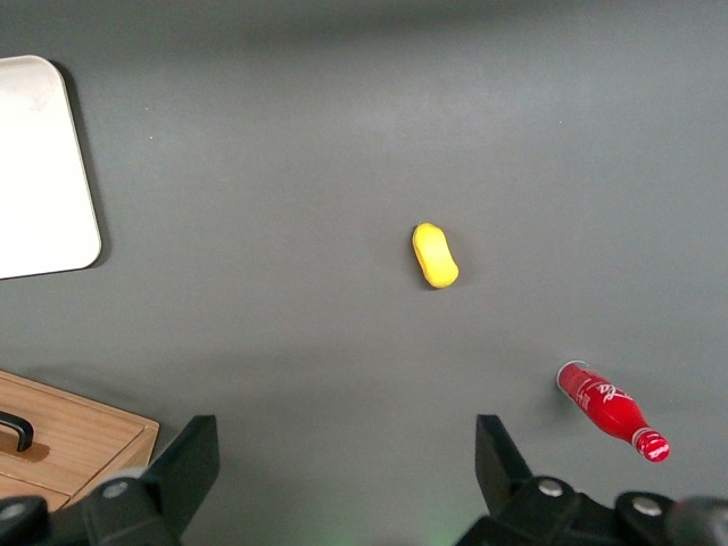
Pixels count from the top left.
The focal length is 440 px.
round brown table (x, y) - No round brown table in view
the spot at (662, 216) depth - 0.584 m
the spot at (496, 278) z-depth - 0.594 m
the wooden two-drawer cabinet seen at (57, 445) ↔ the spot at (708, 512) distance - 0.605 m
